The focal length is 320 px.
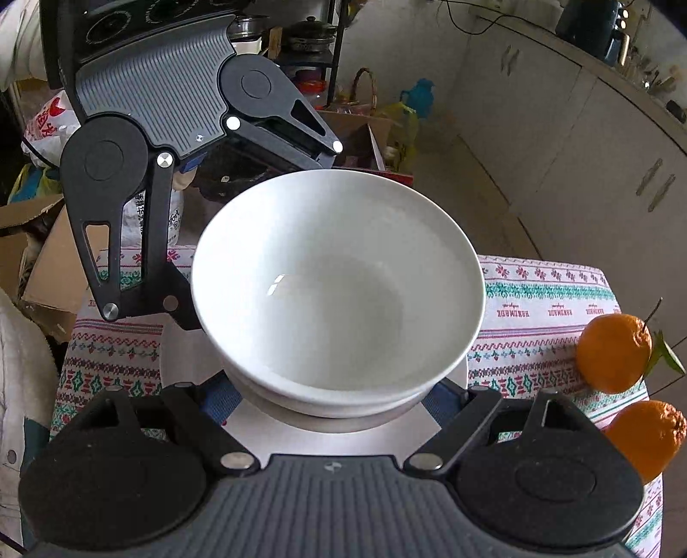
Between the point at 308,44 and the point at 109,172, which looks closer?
the point at 109,172

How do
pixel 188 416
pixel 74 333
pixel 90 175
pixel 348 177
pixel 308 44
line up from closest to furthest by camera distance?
1. pixel 188 416
2. pixel 90 175
3. pixel 348 177
4. pixel 74 333
5. pixel 308 44

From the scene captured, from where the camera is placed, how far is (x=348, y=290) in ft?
0.482

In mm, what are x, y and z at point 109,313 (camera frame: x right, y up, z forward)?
(-92, -8, 109)

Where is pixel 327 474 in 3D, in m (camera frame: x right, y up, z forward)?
(-0.001, -0.033, 0.053)

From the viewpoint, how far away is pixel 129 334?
207mm

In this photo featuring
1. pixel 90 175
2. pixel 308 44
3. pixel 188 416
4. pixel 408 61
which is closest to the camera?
pixel 188 416

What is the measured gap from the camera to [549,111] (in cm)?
80.8

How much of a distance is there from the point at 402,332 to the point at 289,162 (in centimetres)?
10.2

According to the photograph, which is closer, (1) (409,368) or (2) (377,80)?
(1) (409,368)

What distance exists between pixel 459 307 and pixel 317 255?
0.227ft

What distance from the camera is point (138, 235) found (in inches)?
28.62

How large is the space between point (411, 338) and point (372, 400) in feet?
0.169

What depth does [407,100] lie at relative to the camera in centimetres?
130.0

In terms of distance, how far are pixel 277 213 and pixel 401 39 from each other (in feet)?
5.191

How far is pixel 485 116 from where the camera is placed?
119.1 cm

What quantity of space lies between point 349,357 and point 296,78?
4.771 feet

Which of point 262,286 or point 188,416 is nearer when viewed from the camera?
point 188,416

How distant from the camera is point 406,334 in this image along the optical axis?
0.423 ft

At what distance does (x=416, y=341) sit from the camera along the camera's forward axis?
123 mm

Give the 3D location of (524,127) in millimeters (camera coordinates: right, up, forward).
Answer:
(749, 654, 964)

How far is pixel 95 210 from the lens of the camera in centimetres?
9.9

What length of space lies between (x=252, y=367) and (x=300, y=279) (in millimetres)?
71
